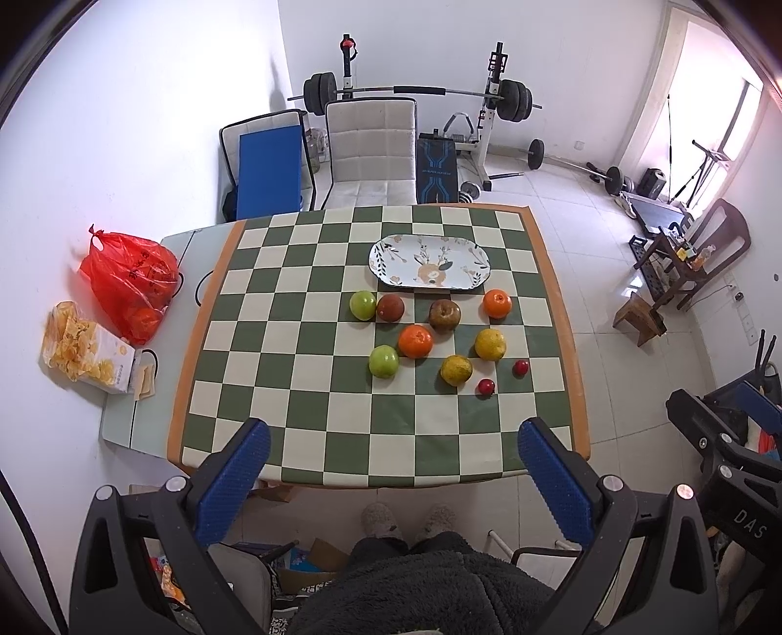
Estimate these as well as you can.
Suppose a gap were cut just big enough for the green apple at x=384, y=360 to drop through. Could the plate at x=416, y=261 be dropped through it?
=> no
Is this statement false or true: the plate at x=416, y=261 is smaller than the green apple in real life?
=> false
